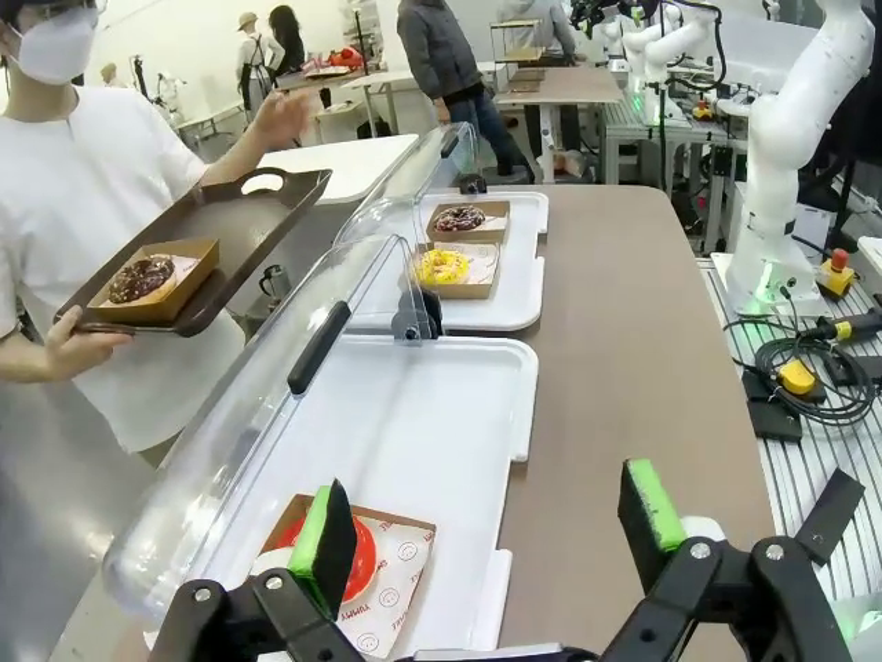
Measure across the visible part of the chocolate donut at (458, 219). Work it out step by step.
Real size ≈ 8.7 cm
Opposite edges: (437, 218), (485, 218)
Size in pixels = 485 - 437 = 48 px
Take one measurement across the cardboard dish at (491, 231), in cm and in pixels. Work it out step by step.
Real size ≈ 14.7 cm
Opposite edges: (429, 222), (507, 222)
Size in pixels = 507 - 429 = 78 px
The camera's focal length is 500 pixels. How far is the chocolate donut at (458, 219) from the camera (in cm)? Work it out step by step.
Depth = focal length · real size / size in pixels = 500 · 8.7 / 48 = 90.6 cm
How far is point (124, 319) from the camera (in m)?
0.478
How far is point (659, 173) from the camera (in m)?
2.430
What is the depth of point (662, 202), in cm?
93.3
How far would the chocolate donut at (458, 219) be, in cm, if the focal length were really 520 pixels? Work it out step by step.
Depth = focal length · real size / size in pixels = 520 · 8.7 / 48 = 94.2 cm
